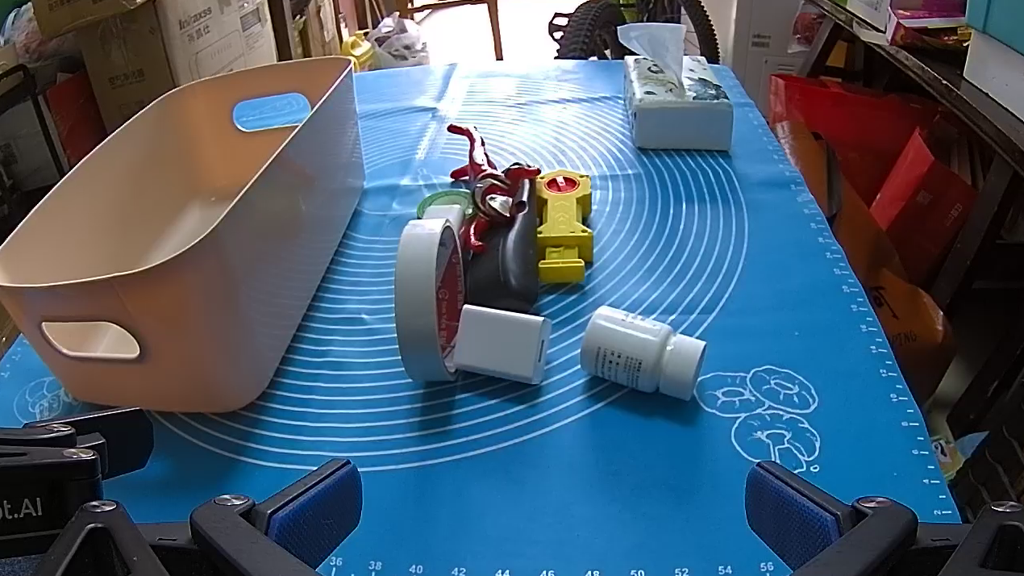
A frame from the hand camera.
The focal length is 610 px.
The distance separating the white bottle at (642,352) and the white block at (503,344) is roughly 7.1cm.
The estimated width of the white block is 4.7cm.
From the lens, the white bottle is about 29.8cm away.
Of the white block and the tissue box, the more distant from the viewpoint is the tissue box.
